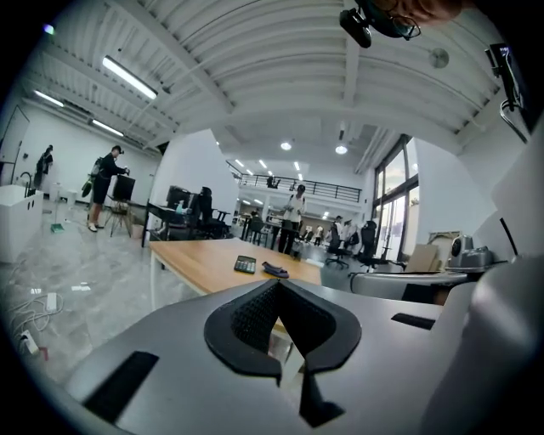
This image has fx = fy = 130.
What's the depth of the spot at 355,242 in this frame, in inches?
191.6 inches
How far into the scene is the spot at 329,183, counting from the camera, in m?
6.343 metres
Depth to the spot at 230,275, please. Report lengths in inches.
22.7 inches
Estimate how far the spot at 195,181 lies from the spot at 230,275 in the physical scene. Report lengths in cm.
374.7 centimetres
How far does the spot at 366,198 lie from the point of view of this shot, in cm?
507.5 centimetres
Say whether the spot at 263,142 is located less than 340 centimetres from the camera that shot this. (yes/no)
no
